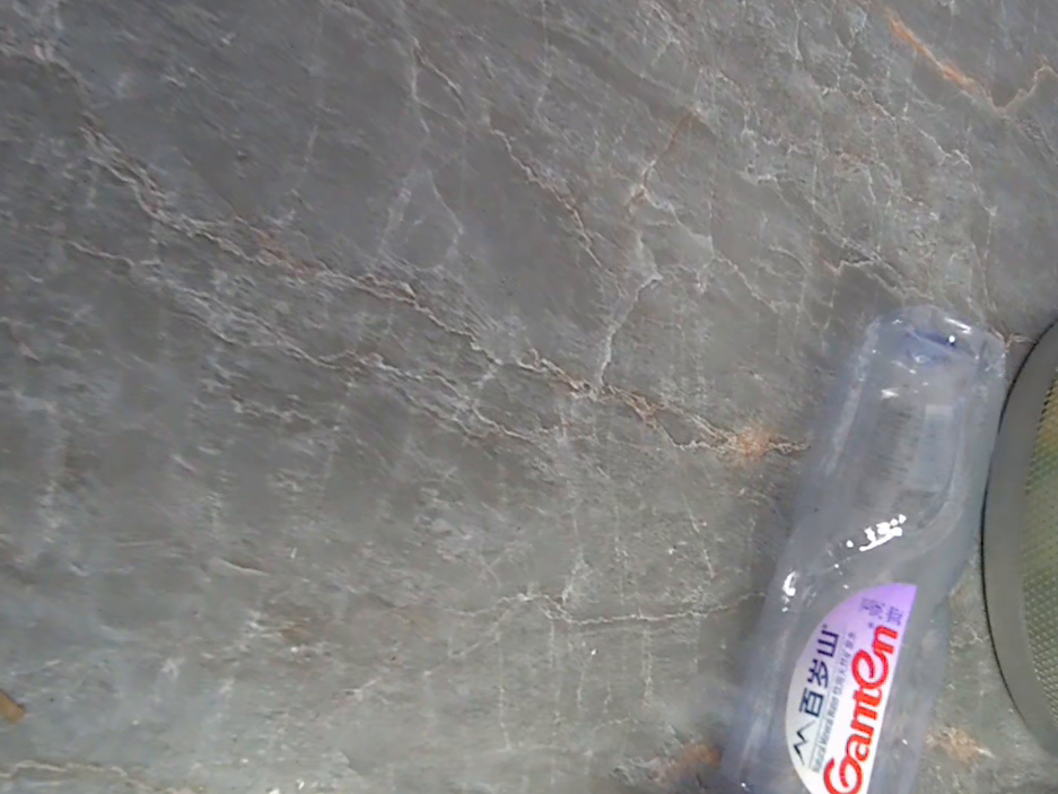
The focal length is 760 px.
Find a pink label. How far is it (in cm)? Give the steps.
Position in the image: (853, 652)
Edge pixels: (791, 679), (888, 701)
Apparent span = √((888 − 791)² + (701 − 679)²) = 99 px
True span ≈ 2.7 cm
Depth = focal length × true span / apparent span = 760 × 2.7 / 99 = 20.7 cm
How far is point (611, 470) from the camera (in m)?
0.232
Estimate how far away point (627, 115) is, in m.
0.233
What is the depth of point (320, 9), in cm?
18.8
